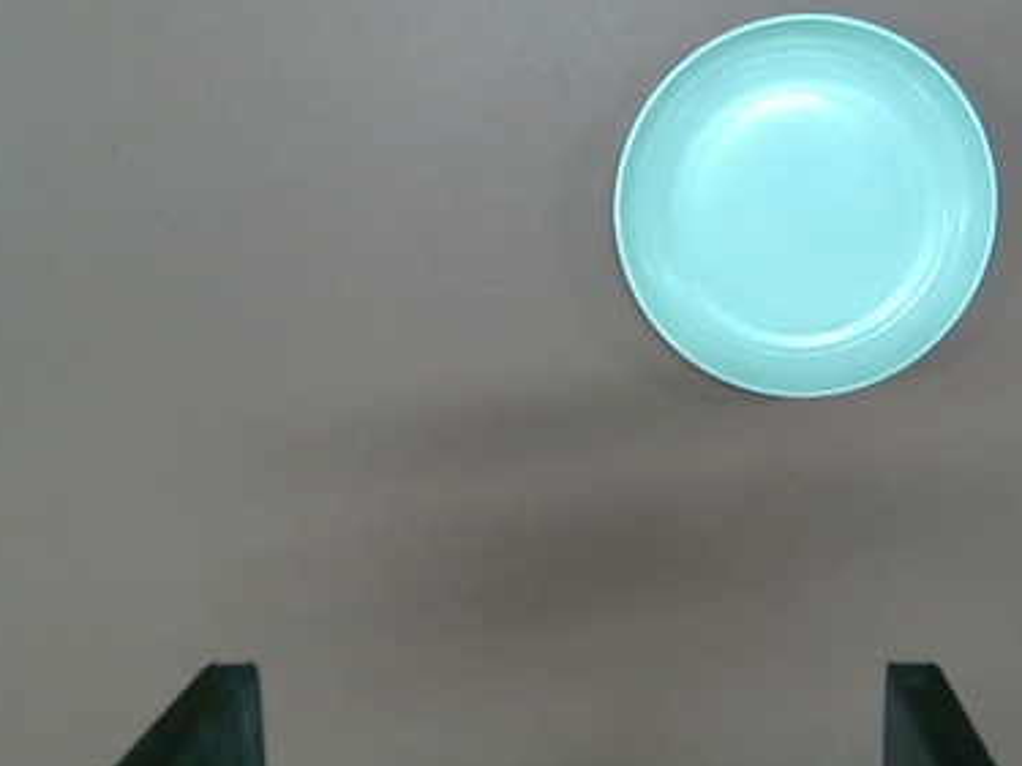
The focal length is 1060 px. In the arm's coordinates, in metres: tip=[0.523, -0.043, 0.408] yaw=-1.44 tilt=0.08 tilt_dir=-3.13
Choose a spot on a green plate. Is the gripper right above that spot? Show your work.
Green plate: at (802, 203)
Spot straight below the gripper: (630, 284)
Offset right in the picture ≈ 0.092 m
Offset up in the picture ≈ 0.037 m
Picture right, in the arm's axes = (cos(yaw), sin(yaw)) = (cos(-1.44), sin(-1.44)) = (0.130, -0.991)
Picture up, in the arm's axes = (-sin(yaw), cos(yaw)) = (0.991, 0.130)
Move = offset right × picture right + offset up × picture up = 0.092 × (0.130, -0.991) + 0.037 × (0.991, 0.130) = (0.049, -0.086) m
New position = tip + move = (0.523, -0.043) + (0.049, -0.086) = (0.572, -0.129) m
Length of the move = √(0.049² + (-0.086)²) = 0.099 m
Lined up (within 0.02 m)? 0.099 ≥ 0.02, so no
